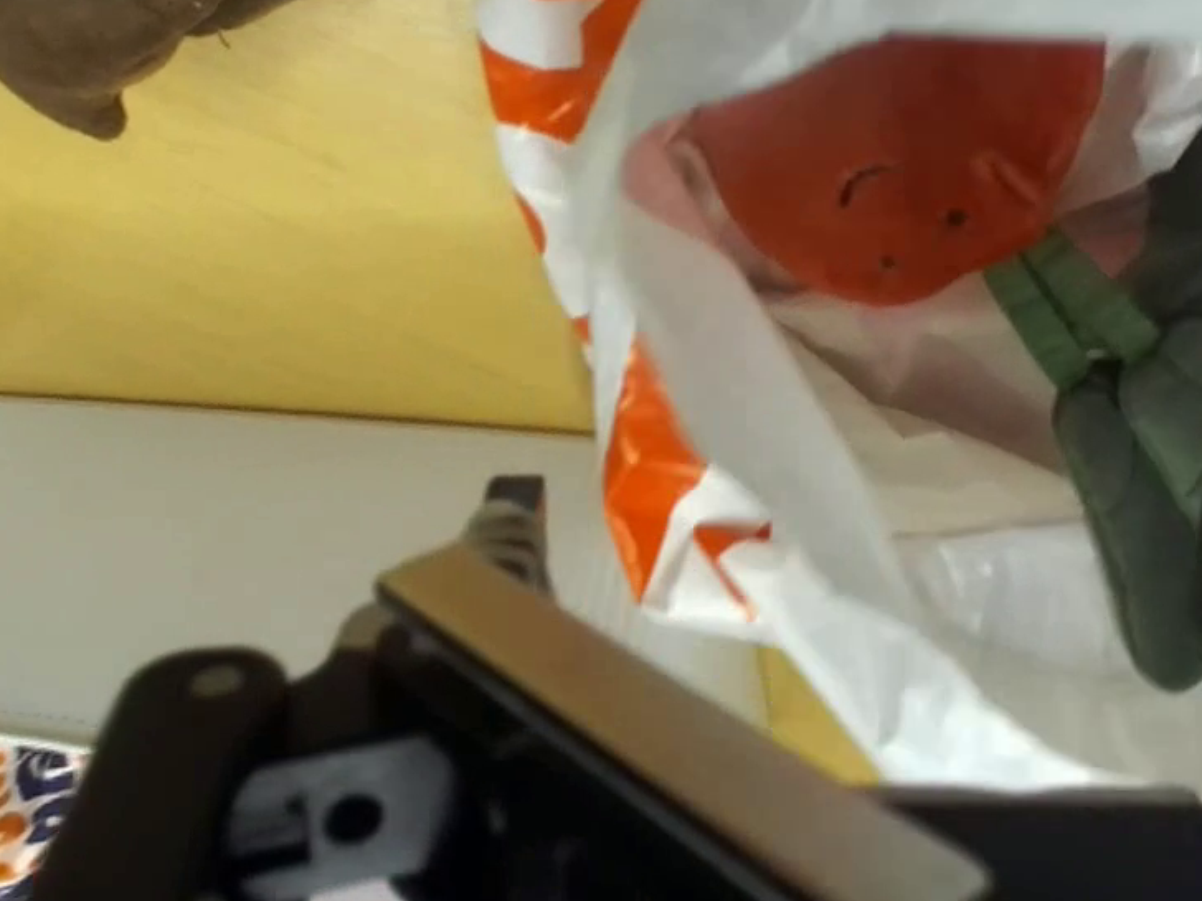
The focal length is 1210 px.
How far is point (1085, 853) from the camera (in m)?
0.09
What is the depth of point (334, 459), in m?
0.50
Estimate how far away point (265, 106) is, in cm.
39.0
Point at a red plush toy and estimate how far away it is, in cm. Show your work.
Pixel: (885, 160)
Edge pixels: (744, 231), (1099, 88)
Apparent size = √((1099 − 744)² + (231 − 88)²) = 383 px
Actual size ≈ 7.1 cm
Distance = focal length × actual size / apparent size = 1210 × 7.1 / 383 = 22.4 cm
